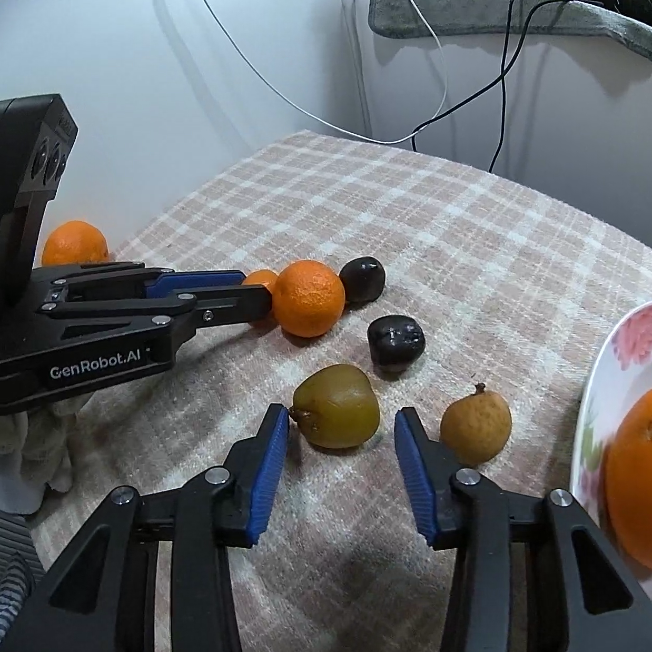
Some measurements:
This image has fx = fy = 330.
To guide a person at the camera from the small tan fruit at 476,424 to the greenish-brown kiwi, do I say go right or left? left
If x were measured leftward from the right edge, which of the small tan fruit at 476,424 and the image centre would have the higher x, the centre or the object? the centre
